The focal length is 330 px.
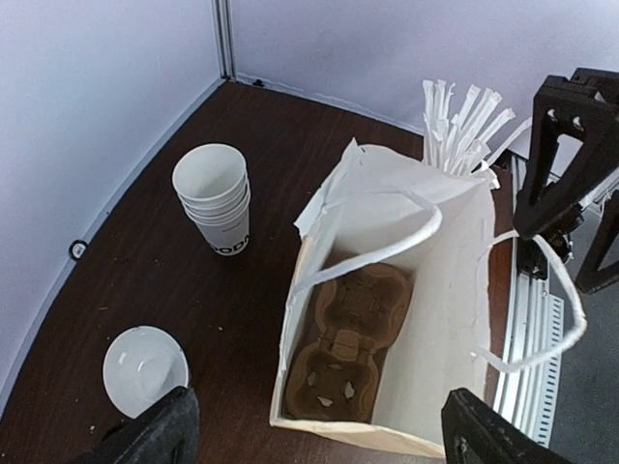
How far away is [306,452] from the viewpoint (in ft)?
1.166

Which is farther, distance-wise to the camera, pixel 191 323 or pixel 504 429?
pixel 191 323

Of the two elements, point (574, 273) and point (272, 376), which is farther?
point (574, 273)

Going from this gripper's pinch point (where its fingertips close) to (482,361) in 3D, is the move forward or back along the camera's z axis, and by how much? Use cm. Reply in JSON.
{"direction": "forward", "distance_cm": 8.6}

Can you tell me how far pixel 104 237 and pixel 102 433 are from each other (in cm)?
31.9

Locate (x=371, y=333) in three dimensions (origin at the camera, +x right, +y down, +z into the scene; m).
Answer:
(0.066, 0.112, 0.387)

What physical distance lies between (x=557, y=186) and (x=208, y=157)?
361mm

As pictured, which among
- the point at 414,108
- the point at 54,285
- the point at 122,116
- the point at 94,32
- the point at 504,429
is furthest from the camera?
the point at 414,108

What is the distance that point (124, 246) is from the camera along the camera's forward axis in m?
0.473

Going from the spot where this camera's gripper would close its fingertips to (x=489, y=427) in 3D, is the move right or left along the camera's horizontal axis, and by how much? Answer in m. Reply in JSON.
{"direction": "right", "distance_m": 0.043}

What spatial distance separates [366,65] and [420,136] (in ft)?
0.637

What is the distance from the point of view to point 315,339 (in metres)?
0.385

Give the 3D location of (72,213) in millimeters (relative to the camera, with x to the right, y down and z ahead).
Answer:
(-421, -49, 447)

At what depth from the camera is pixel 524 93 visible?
0.527m

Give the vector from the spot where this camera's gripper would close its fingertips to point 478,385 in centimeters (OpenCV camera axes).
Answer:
(9.7, 3.5, 7.7)

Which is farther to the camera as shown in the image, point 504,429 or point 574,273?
point 574,273

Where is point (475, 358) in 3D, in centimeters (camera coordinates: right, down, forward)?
(10.1, 7.4, 18.3)

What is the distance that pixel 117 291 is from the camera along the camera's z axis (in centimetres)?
43.6

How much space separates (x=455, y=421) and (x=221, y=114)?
0.689m

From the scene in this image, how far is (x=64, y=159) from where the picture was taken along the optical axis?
0.394 m

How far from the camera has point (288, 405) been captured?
352 millimetres

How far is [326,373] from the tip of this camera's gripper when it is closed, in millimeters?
300

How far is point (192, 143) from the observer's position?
59.3 centimetres

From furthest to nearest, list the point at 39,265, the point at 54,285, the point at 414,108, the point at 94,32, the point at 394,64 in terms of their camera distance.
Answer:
1. the point at 414,108
2. the point at 394,64
3. the point at 54,285
4. the point at 39,265
5. the point at 94,32

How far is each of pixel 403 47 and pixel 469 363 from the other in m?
0.603

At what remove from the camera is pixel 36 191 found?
359 mm

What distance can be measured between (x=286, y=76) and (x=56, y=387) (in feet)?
2.582
